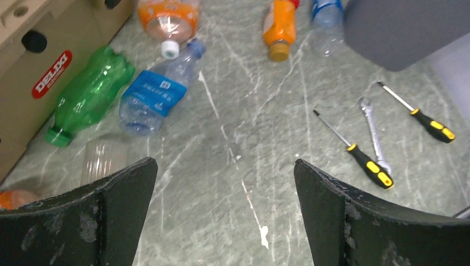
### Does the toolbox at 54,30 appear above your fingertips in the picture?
yes

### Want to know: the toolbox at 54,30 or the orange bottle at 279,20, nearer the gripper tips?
toolbox

